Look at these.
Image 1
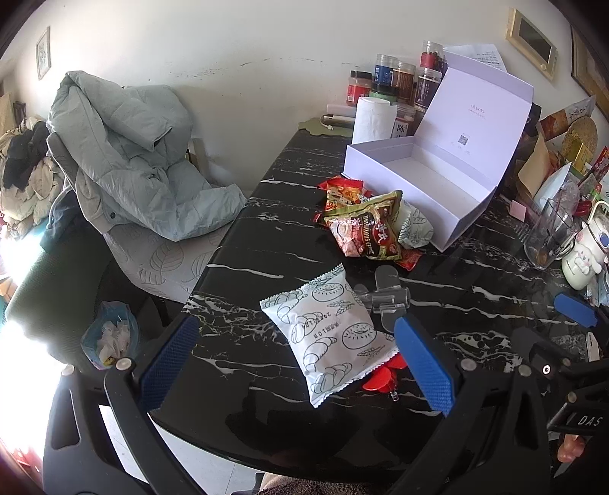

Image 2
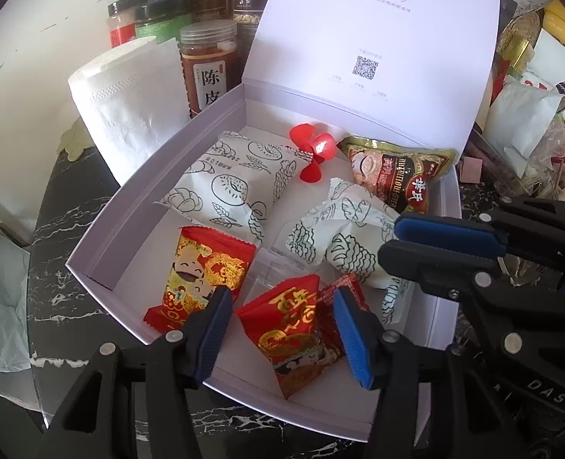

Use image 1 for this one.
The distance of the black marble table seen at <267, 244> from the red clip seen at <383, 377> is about 19.9 cm.
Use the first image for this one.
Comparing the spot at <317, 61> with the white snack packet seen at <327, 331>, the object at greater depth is the spot at <317, 61>.
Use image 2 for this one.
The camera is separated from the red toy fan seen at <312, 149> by 19.7 cm.
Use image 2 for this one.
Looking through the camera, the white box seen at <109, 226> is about 12.8 cm away.
